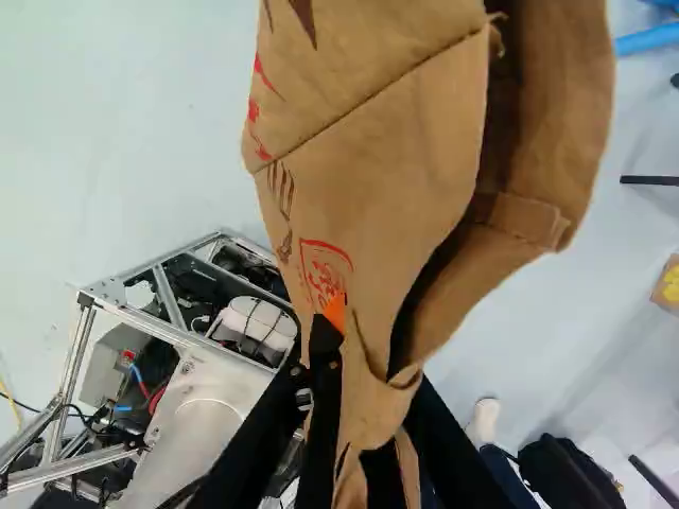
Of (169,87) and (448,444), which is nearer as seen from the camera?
(448,444)

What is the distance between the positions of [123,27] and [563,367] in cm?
209.0

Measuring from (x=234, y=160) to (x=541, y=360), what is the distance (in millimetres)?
1514

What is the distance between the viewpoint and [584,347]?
113.4 centimetres

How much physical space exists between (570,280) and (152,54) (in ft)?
5.457

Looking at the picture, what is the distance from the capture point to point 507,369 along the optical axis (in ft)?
3.804

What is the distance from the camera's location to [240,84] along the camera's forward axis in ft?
2.488

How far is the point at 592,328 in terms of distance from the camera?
43.38 inches

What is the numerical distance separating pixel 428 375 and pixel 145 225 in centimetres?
128.5

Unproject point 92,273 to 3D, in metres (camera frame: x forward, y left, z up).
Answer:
(0.920, 0.953, -0.029)

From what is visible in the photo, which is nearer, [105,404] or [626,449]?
[105,404]

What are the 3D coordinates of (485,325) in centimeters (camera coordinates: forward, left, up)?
(107.7, -58.0, -25.5)

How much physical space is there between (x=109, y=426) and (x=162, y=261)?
15.78 inches

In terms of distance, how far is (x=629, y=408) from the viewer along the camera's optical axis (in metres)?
1.275

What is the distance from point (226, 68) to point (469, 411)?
5.550ft

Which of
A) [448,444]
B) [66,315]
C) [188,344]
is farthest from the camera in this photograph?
[66,315]

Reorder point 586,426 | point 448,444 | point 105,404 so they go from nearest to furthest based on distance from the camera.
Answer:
point 448,444
point 105,404
point 586,426

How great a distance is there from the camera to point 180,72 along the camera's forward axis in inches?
29.19

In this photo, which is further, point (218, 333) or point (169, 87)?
point (169, 87)

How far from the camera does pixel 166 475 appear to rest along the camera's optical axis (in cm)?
31.6

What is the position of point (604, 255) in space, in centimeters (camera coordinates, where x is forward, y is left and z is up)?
(98.7, -101.5, 4.1)

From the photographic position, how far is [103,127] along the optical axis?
2.556 feet

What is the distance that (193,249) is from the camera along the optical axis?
64.6 centimetres
